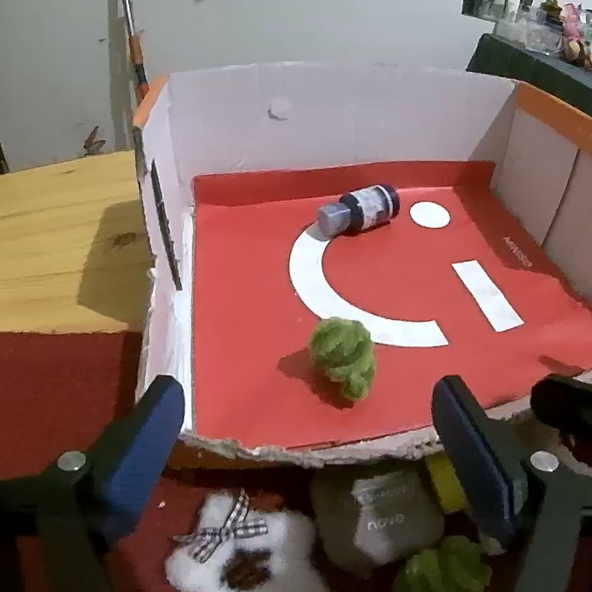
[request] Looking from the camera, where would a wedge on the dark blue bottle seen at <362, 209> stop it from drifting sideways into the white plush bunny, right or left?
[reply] Left
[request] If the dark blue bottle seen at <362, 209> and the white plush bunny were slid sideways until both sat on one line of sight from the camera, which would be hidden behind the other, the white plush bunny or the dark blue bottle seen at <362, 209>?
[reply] The dark blue bottle
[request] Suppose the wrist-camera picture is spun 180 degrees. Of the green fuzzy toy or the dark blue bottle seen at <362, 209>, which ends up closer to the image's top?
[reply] The green fuzzy toy
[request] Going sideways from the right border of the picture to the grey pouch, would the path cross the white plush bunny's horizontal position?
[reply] No
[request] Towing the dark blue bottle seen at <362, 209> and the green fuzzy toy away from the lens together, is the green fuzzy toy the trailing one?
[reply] Yes
